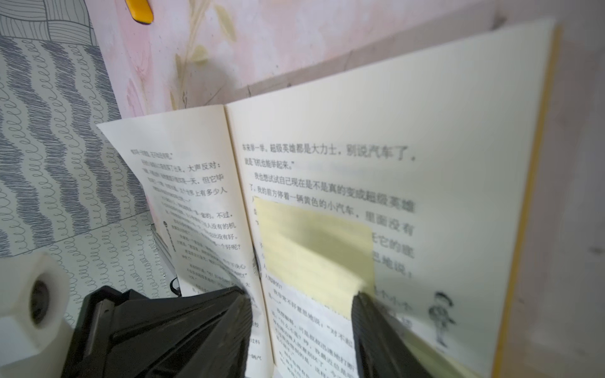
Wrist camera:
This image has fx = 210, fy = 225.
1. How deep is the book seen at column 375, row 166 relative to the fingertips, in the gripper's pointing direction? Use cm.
About 0.7 cm, forward only.
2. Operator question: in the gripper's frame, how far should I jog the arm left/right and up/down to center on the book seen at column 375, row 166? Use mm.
It's 26 mm to the right and 60 mm up.
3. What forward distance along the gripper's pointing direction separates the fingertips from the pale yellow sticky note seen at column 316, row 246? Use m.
Looks like 0.020 m.
